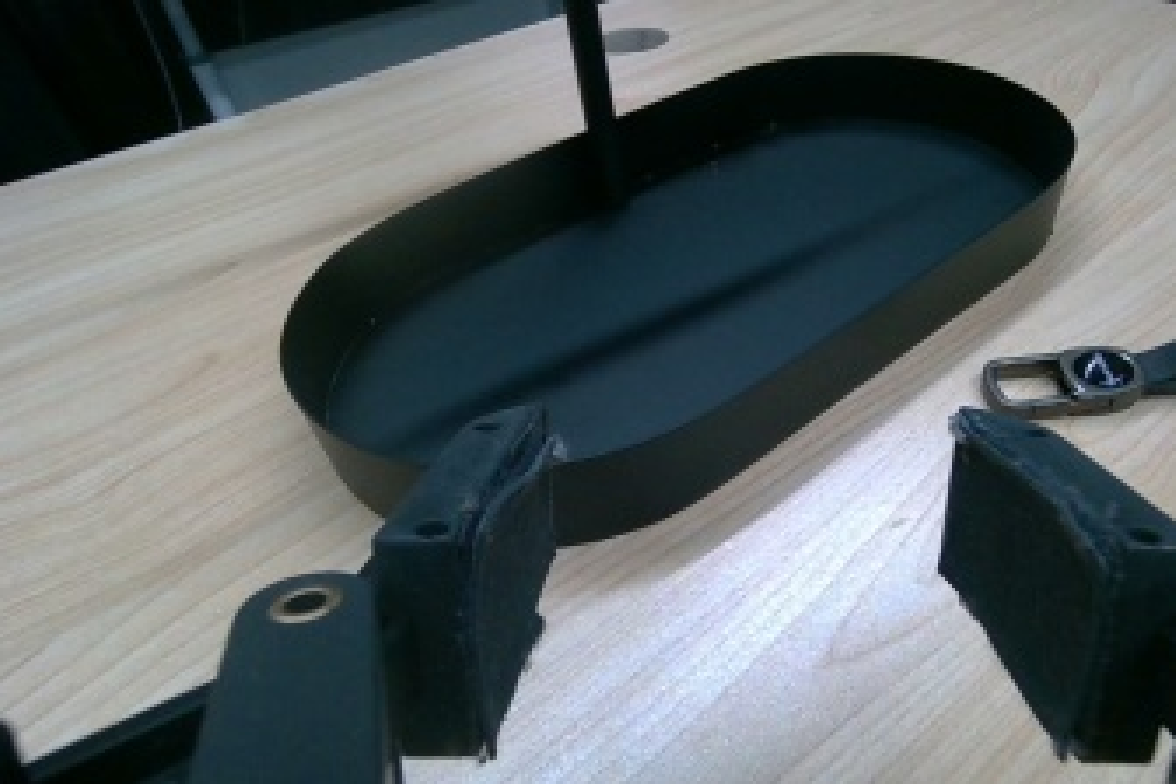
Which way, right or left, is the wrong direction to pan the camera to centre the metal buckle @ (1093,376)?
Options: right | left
left
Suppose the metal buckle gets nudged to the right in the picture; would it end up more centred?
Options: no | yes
no
